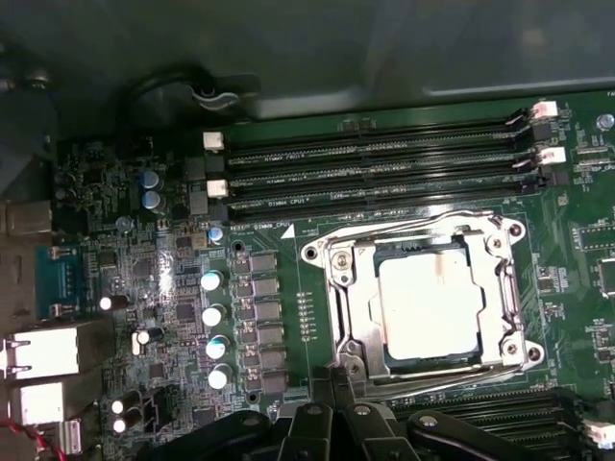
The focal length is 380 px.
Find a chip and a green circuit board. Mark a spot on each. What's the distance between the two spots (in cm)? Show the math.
Chip: pixel (263, 263), depth ≈ 16.3 cm
Green circuit board: pixel (155, 263), depth ≈ 16.9 cm
Difference across the image ≈ 4.9 cm
Depth difference = 16.9 - 16.3 = 0.6 cm
Straight-line distance = √(difference across the image² + depth difference²) = √(4.9² + 0.6²) = 4.9 cm
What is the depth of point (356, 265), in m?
0.164
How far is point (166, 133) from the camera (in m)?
0.175
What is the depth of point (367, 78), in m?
0.155
